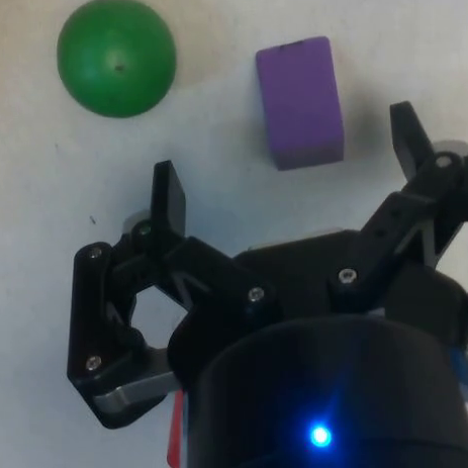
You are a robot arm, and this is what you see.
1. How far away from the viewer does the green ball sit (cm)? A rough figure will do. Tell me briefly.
21 cm, roughly.
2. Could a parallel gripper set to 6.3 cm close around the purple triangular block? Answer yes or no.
yes
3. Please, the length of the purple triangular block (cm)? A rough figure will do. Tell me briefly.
Estimated 5 cm.
